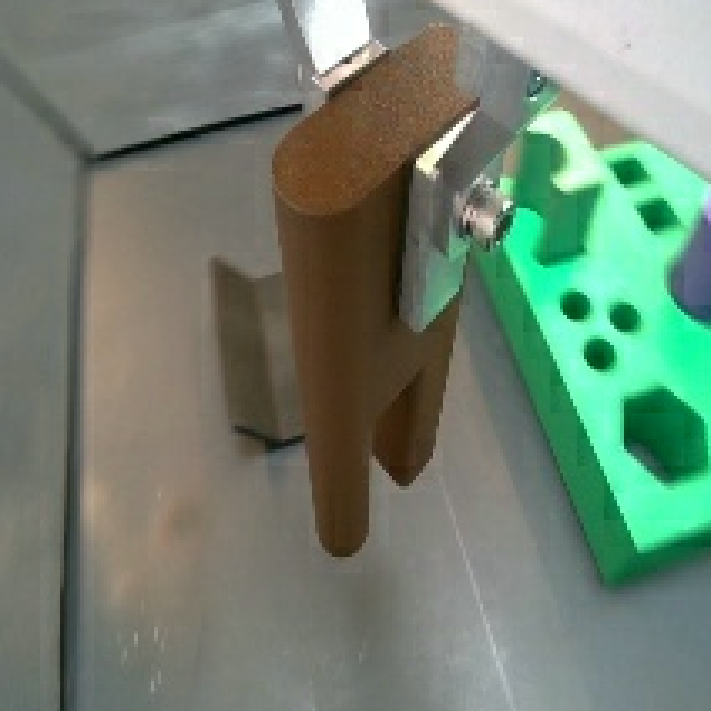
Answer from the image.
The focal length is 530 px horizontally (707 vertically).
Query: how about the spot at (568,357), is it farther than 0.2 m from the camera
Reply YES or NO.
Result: YES.
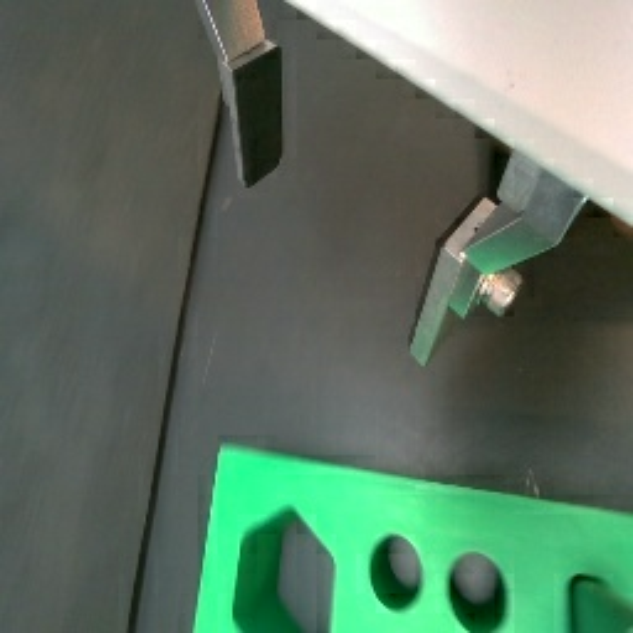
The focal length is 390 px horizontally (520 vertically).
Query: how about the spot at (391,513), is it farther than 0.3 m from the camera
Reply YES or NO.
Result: NO.
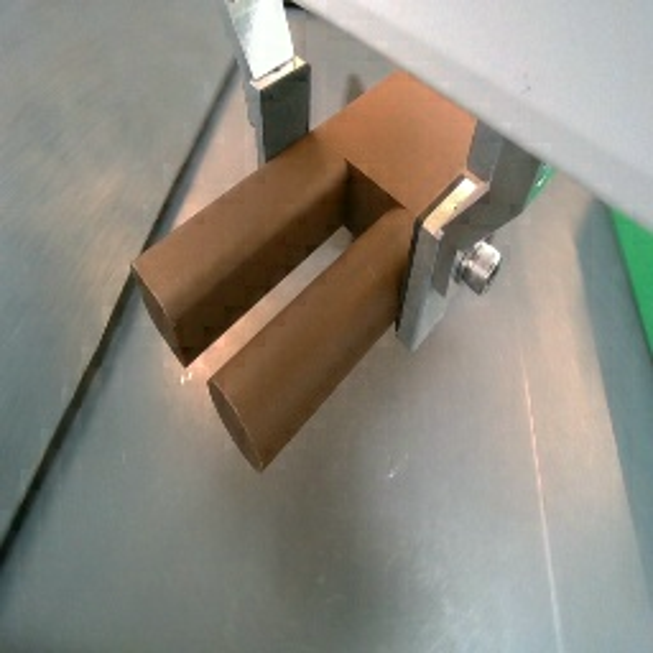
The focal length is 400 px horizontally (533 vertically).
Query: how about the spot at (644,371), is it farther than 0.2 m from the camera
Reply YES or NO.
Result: YES.
